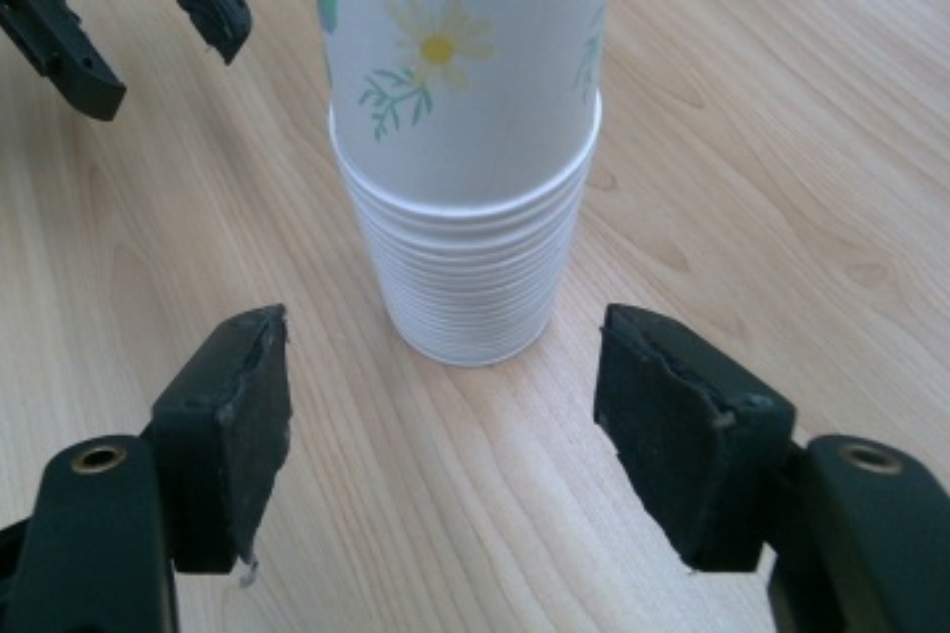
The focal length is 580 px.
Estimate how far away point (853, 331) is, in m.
0.22
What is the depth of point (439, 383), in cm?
23.7
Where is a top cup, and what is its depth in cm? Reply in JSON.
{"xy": [463, 77], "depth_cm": 11.4}
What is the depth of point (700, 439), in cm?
7.2
